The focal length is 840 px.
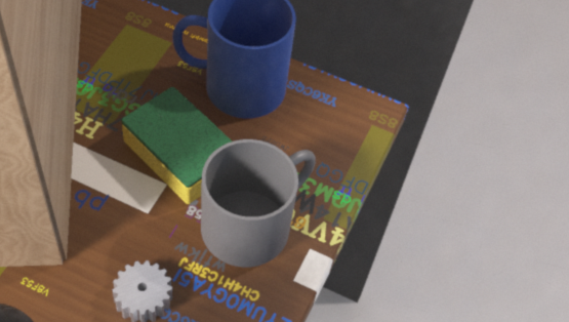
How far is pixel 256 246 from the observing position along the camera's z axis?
750 millimetres

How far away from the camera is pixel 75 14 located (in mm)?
889

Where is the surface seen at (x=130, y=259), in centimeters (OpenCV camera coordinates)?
(-14.2, 9.1, 77.3)

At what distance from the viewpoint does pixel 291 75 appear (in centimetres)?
91.7

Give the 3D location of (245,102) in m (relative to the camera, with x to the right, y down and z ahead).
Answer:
(-0.040, -0.060, 0.856)

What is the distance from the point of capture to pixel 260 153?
0.77m

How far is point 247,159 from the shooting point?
2.552 ft

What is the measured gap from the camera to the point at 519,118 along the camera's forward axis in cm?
208.0

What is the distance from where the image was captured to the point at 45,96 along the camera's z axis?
0.67m

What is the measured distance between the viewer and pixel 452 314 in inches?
69.43

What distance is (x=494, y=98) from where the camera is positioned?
2.11 metres

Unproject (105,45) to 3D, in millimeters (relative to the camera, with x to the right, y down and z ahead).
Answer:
(-196, -126, 918)
